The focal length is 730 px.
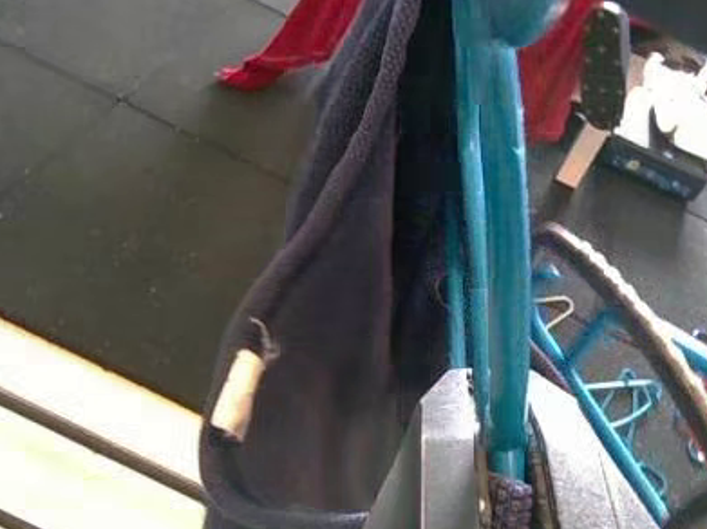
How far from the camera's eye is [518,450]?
0.259 ft

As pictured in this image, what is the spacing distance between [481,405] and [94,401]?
2.953 ft

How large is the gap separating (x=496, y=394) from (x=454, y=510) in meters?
0.015

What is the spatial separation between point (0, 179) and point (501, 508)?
1127mm

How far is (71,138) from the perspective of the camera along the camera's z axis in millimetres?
1150

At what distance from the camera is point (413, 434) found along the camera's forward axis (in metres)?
0.080

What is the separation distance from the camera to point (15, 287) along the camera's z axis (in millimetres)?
969

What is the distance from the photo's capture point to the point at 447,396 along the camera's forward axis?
0.279 feet

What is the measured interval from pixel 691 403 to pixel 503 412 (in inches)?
1.25

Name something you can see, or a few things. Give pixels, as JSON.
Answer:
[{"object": "blue hanger", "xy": [485, 199]}]

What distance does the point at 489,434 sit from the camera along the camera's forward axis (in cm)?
7.9

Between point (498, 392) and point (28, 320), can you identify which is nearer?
point (498, 392)

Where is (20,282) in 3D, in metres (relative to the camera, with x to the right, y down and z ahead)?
(-0.420, 0.024, 0.977)

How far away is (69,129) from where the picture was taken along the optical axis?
3.815 feet

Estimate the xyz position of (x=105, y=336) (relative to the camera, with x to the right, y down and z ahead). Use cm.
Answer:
(-30.9, 9.2, 95.2)

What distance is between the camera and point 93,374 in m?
0.929
